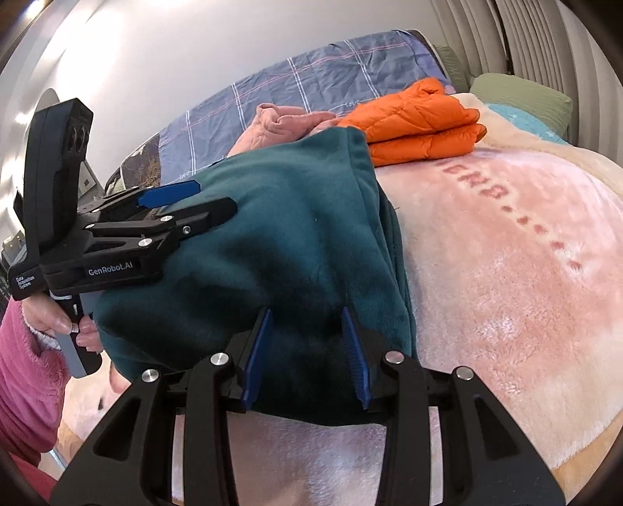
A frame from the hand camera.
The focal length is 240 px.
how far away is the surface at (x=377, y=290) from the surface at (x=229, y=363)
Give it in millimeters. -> 81 mm.
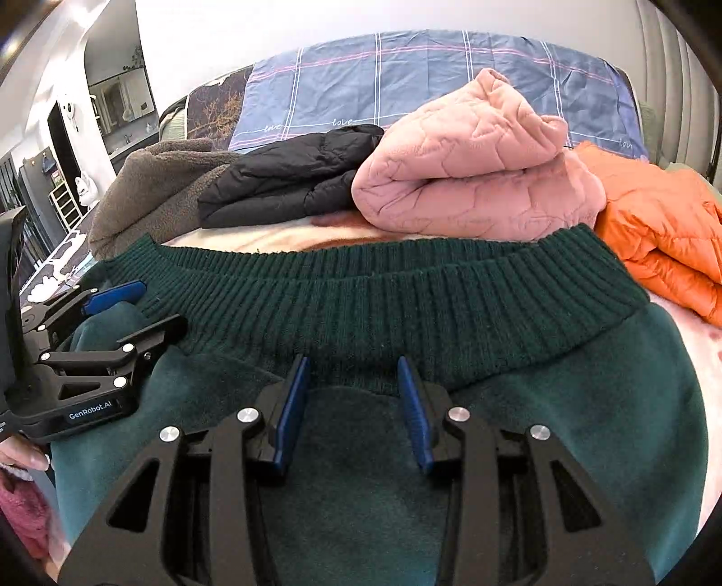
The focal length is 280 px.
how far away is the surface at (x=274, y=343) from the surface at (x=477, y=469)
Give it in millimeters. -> 103 mm.
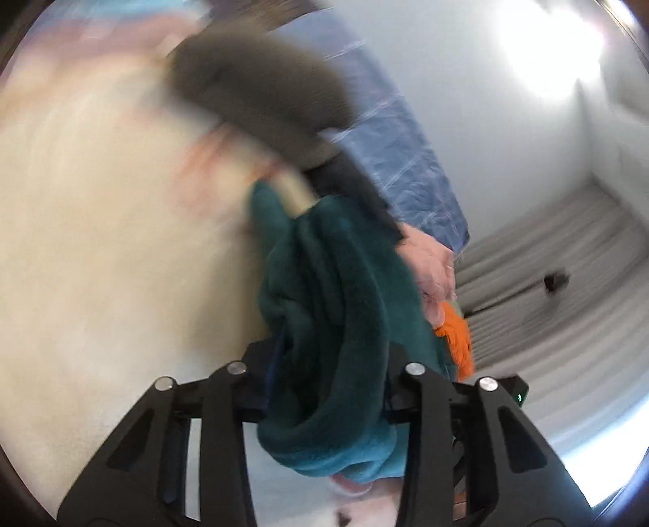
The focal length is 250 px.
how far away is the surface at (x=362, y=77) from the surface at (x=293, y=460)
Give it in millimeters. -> 1195 mm.
